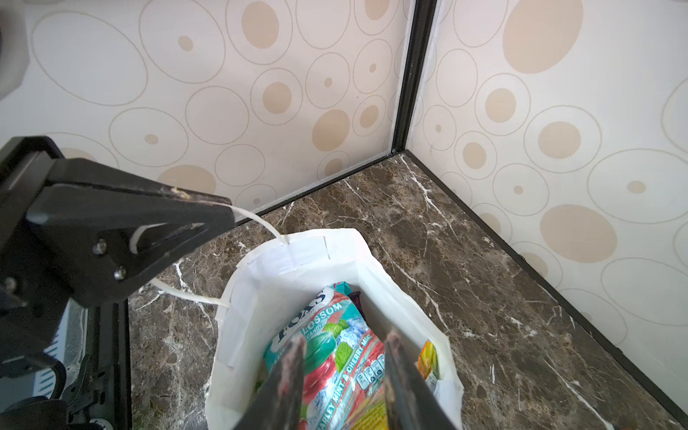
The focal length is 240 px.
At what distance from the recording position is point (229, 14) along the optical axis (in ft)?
1.149

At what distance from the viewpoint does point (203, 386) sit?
0.381 metres

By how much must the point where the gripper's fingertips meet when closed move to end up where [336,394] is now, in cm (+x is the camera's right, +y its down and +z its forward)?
(-0.6, 10.0, 11.8)

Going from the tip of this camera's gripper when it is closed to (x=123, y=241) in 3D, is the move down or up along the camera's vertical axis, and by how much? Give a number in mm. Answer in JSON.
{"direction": "up", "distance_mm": 35}

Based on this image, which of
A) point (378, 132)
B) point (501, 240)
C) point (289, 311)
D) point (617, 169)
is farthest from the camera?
point (378, 132)

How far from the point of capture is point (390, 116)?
0.663 m

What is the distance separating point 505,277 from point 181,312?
625 mm

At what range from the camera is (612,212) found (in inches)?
14.33

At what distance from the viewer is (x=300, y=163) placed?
23.95 inches

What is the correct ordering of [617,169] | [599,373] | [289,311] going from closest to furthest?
[289,311], [617,169], [599,373]

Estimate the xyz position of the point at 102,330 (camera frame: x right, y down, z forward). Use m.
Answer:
(-0.431, 0.196, 0.428)

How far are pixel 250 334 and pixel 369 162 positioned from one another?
0.563 meters

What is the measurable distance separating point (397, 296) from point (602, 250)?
0.431m

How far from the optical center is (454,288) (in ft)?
1.524

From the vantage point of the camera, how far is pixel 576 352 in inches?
15.78

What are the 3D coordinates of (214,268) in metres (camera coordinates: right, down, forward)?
(-0.267, 0.108, 0.494)

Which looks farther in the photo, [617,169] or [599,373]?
[599,373]

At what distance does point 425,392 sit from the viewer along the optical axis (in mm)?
67

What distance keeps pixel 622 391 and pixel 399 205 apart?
457 mm

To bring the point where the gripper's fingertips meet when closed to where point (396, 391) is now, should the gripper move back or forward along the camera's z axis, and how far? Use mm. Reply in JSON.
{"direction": "back", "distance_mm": 21}

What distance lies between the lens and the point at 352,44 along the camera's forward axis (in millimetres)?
475

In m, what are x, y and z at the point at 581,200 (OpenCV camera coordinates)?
(0.390, -0.019, 0.394)

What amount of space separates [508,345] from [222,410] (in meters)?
0.441

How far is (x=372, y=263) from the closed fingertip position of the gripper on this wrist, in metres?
0.130

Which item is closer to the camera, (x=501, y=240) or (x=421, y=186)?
(x=501, y=240)

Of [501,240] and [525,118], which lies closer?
[525,118]

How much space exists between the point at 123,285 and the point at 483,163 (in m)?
0.595
